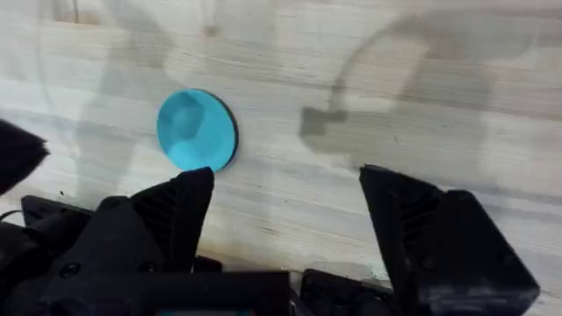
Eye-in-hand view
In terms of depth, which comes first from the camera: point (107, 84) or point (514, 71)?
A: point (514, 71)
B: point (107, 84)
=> A
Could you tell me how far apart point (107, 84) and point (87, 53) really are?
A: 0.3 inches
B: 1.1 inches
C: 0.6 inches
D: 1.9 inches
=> D
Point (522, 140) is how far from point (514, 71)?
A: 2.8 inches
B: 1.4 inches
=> A
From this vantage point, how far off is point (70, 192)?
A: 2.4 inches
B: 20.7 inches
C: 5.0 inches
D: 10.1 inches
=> B
